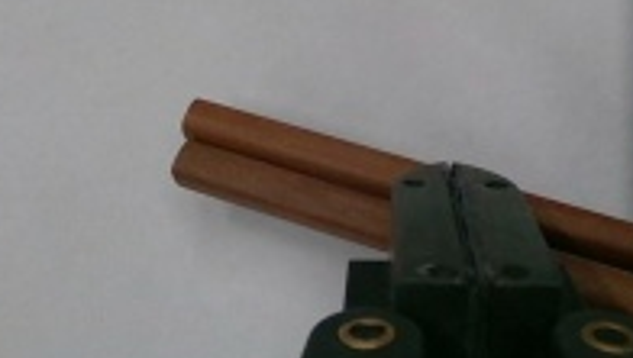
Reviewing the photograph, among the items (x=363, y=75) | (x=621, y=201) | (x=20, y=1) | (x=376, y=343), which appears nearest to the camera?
(x=376, y=343)

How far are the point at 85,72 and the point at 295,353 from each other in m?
0.078

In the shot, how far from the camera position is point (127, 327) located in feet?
0.418

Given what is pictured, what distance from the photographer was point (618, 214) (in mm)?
116

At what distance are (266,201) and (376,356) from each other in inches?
2.34

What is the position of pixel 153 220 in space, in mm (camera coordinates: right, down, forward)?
(-30, 8, 136)

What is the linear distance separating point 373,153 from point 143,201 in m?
0.055

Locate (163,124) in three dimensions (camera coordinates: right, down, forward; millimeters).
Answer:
(-31, -11, 145)

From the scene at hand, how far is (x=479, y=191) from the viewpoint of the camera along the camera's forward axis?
89 mm

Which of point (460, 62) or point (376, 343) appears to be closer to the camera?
point (376, 343)

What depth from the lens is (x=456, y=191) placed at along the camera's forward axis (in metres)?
0.091

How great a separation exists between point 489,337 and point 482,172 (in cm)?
2.9

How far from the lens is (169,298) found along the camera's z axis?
0.128 meters

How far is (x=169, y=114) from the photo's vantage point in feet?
0.476

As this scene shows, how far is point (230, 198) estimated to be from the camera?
0.126 m

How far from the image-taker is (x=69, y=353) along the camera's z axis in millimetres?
128

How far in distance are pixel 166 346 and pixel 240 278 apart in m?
0.017

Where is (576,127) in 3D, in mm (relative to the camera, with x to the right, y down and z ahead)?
(48, -9, 124)

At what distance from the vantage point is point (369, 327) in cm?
6.8

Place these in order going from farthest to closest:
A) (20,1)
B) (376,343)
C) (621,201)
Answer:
(20,1), (621,201), (376,343)

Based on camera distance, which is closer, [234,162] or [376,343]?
[376,343]

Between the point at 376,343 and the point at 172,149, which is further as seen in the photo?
the point at 172,149

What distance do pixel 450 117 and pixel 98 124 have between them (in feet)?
0.235
